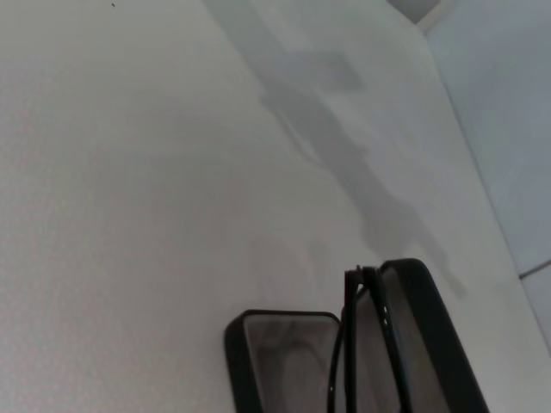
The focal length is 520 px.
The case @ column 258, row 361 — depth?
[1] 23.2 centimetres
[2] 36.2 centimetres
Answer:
[1]
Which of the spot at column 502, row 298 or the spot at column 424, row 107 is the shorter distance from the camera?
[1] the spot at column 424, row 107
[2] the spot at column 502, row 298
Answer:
[2]
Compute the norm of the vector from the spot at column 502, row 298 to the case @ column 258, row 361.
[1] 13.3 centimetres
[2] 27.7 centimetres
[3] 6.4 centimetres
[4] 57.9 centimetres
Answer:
[2]
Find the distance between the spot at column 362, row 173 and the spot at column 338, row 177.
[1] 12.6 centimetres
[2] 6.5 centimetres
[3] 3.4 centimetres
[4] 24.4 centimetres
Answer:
[3]
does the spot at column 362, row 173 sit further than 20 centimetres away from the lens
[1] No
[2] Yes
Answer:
[2]
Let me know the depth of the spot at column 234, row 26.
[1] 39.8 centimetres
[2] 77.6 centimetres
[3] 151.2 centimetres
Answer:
[1]
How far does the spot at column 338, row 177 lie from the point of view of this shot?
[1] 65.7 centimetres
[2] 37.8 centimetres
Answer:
[2]
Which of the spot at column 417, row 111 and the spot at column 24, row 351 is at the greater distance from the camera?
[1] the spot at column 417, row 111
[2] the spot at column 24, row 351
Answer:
[1]
